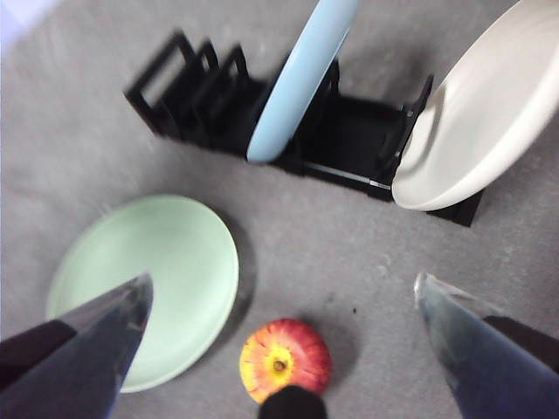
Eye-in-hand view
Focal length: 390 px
The green plate near (168, 236), relative to the gripper: left side or right side?
A. left
B. right
Answer: A. left
Q: how far are the fingertips from the apple near (284, 353)?
A. 0.101 m
B. 0.030 m
C. 0.055 m
D. 0.185 m
Answer: D. 0.185 m
